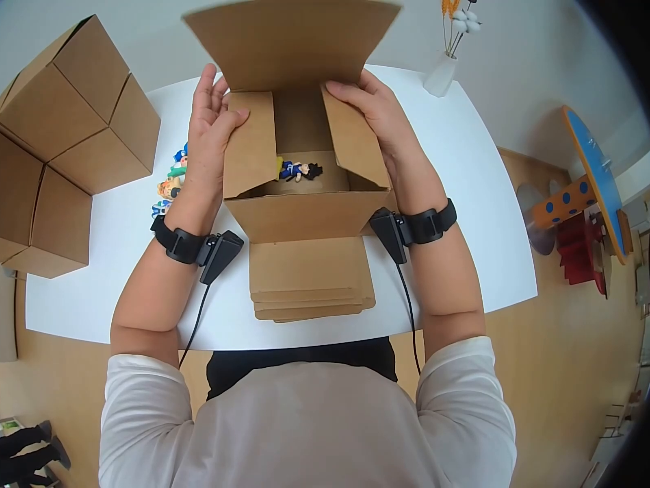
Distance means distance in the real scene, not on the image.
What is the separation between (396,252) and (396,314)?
103 mm

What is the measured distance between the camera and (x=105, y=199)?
1.164 feet

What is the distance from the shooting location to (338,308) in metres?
0.335

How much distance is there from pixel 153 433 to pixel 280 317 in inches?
8.71

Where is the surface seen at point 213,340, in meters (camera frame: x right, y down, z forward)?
(-0.153, 0.135, 0.307)

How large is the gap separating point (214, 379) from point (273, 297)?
320mm

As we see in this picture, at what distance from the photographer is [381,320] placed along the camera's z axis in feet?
1.130

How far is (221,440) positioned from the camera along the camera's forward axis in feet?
0.503

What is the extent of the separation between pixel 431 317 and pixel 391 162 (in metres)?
0.208

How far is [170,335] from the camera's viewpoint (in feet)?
0.912

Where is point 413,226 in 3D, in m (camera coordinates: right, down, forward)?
(0.103, -0.021, 0.277)

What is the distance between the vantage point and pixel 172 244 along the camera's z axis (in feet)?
0.778

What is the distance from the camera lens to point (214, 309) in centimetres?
32.0

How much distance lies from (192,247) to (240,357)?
0.380 m

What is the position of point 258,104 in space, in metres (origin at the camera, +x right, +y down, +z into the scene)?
(-0.069, -0.157, 0.241)

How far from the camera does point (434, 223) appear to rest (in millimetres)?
261

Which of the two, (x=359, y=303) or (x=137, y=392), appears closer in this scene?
(x=137, y=392)

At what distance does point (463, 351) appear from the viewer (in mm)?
228

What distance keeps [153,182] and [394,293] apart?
0.454m
